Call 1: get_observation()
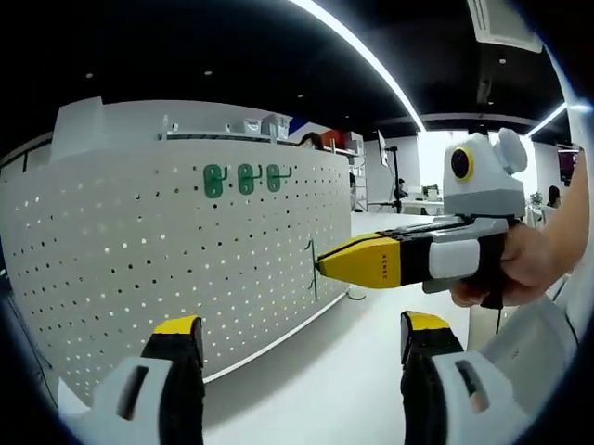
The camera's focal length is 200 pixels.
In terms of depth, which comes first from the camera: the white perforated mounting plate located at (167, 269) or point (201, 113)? the white perforated mounting plate located at (167, 269)
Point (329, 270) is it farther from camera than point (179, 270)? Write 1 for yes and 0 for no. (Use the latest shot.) 0
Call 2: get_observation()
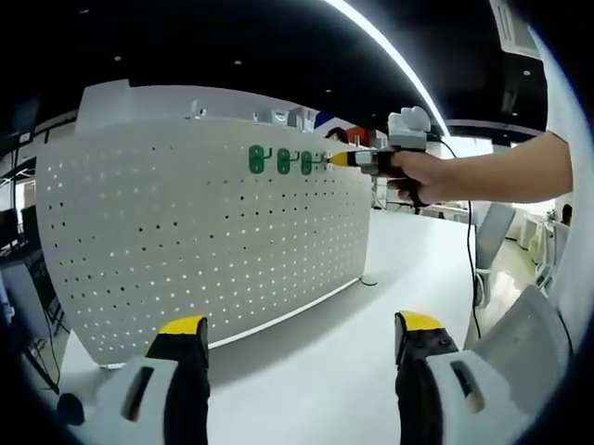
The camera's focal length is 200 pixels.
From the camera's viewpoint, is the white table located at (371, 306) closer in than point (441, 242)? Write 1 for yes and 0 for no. 1
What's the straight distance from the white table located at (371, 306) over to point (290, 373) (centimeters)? 26.1 cm
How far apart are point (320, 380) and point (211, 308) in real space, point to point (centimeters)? 20.9 cm
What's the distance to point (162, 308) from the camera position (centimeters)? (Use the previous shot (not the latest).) 19.3 cm
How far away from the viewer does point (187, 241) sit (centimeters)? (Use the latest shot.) 24.2 cm
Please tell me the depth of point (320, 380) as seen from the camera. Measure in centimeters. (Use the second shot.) 23.1 cm
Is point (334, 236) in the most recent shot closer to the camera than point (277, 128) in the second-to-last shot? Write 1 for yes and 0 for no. 1
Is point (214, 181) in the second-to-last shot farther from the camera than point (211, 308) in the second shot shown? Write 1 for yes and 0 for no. 0
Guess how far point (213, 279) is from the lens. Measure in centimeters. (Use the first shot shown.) 24.7 cm
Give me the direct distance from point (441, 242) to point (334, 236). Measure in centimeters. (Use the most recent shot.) 82.5 cm
